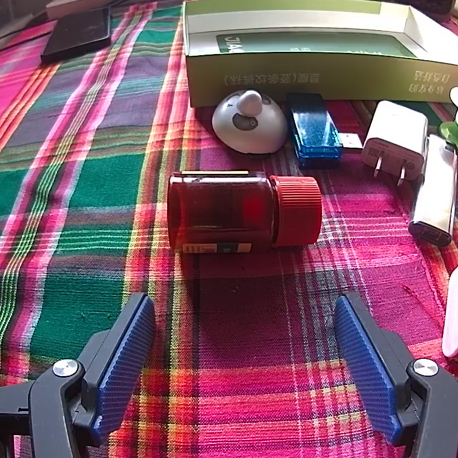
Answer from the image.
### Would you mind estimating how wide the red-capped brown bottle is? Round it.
About 3cm.

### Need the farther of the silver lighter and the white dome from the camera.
The white dome, I'd say.

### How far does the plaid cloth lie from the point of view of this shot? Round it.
Roughly 15cm.

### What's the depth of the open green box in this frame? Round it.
Roughly 19cm.

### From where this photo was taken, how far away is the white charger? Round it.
Maybe 16cm.

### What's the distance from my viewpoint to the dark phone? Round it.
The depth is 30cm.

